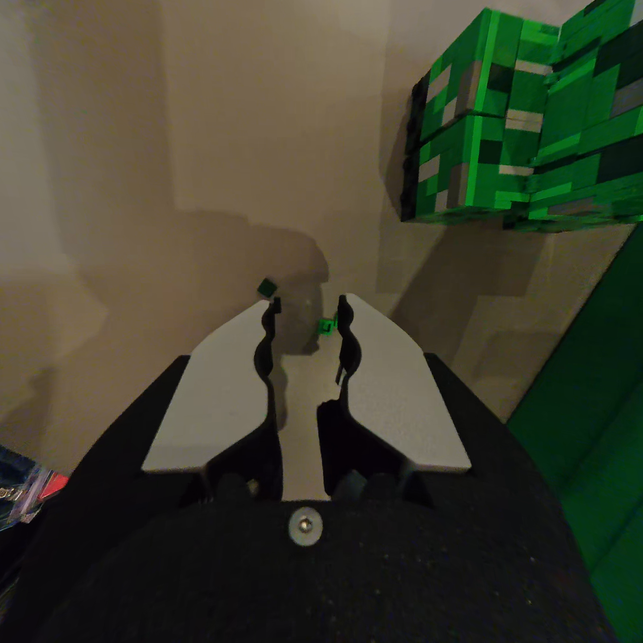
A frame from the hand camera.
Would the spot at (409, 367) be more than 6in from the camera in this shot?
no
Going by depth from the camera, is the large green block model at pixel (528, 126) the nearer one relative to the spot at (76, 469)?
no
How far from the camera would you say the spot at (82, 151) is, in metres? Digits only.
0.129
